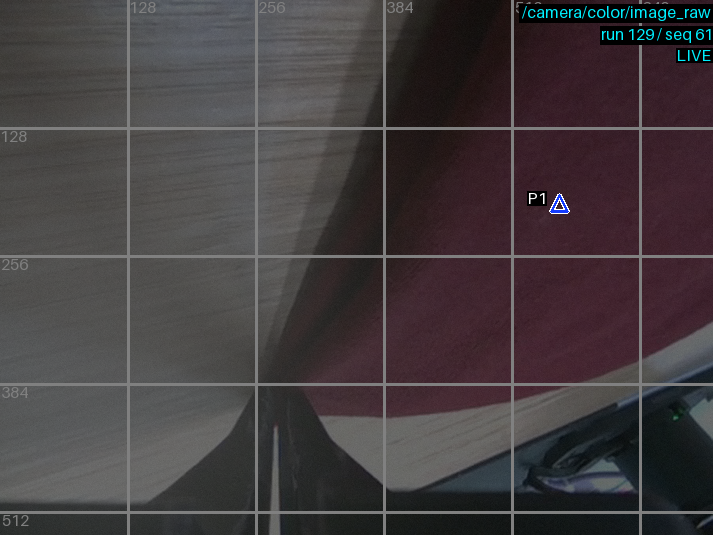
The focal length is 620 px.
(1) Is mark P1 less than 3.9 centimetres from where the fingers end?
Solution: No
